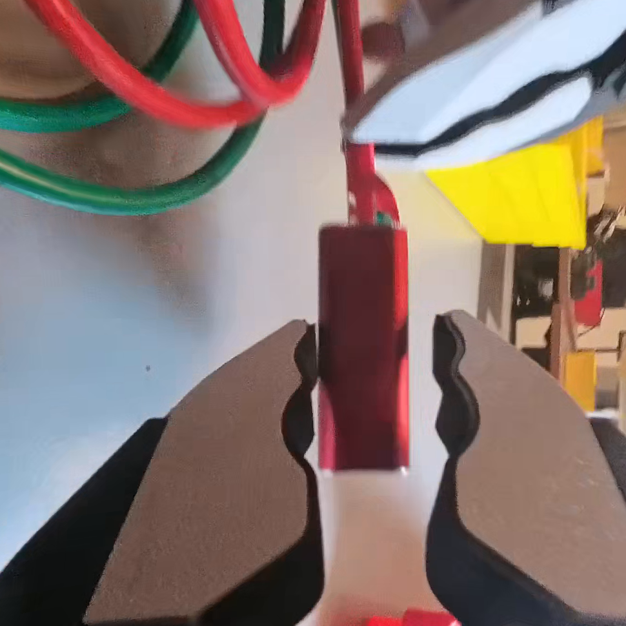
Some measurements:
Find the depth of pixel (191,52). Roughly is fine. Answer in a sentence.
From the lens, pixel (191,52) is about 18cm away.
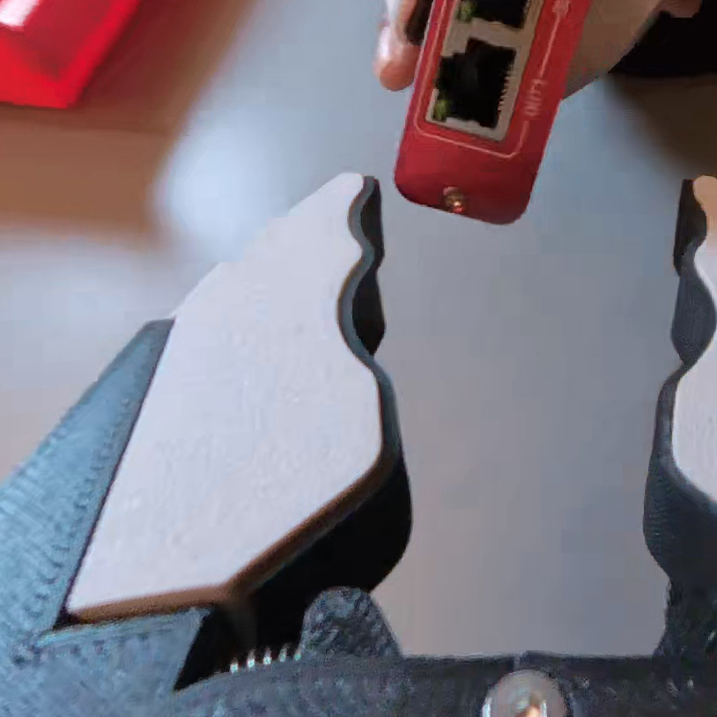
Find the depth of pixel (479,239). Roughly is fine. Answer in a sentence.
From the lens, pixel (479,239) is about 25cm away.
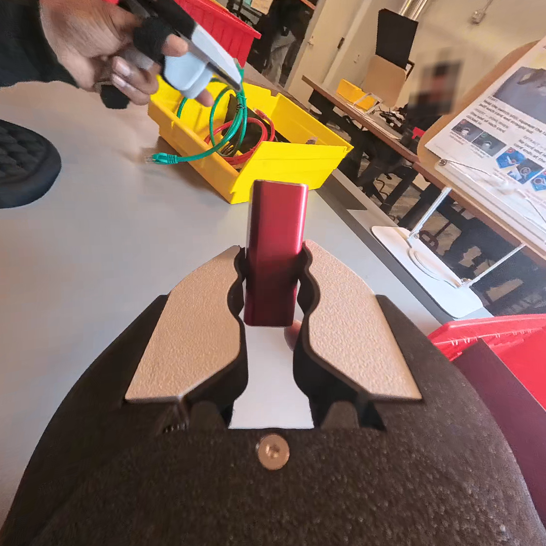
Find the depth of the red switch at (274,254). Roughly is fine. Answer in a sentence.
From the lens, the red switch at (274,254) is about 11cm away.
